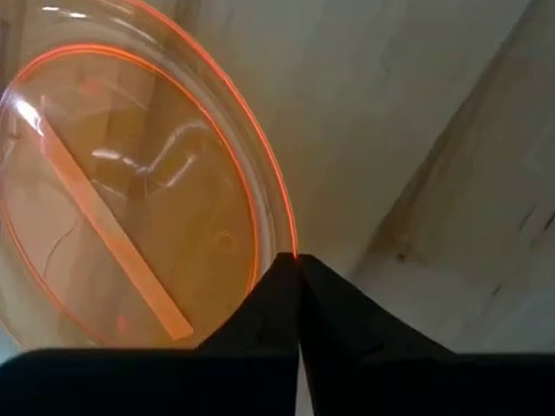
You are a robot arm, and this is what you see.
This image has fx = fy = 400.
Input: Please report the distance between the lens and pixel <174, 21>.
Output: 107 mm.
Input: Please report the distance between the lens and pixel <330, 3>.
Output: 92 mm.
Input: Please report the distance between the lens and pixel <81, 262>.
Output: 153 mm.
